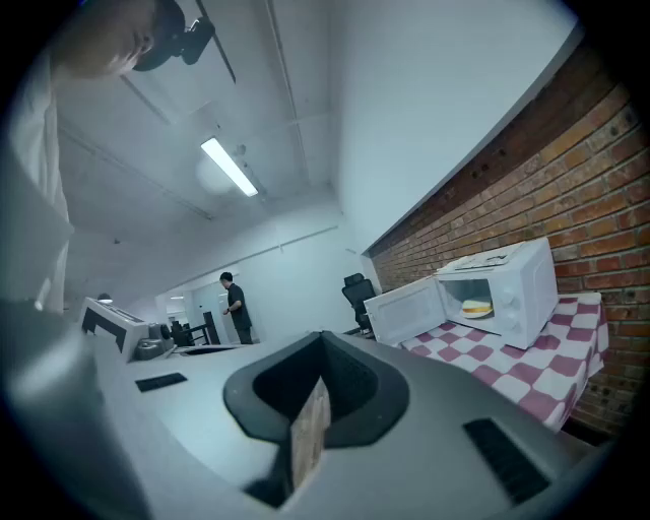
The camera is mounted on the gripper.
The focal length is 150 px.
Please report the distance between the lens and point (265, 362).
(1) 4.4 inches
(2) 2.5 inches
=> 2
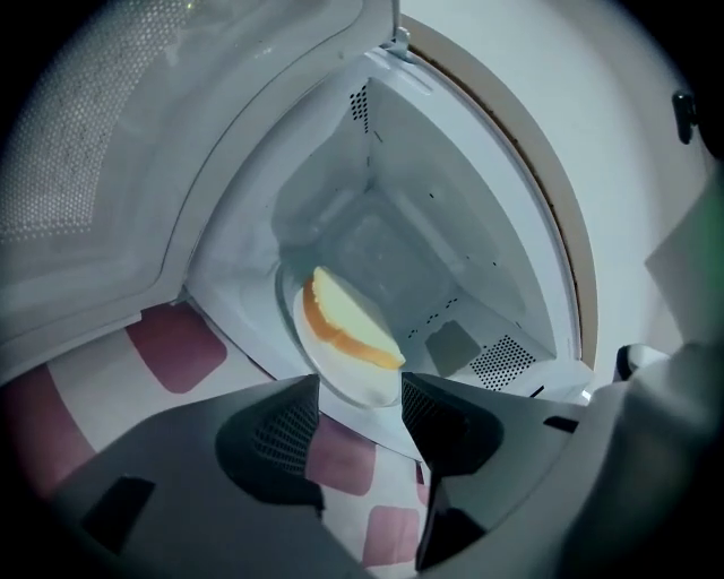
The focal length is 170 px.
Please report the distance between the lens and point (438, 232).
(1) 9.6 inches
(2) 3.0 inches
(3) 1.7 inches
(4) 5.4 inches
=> 1
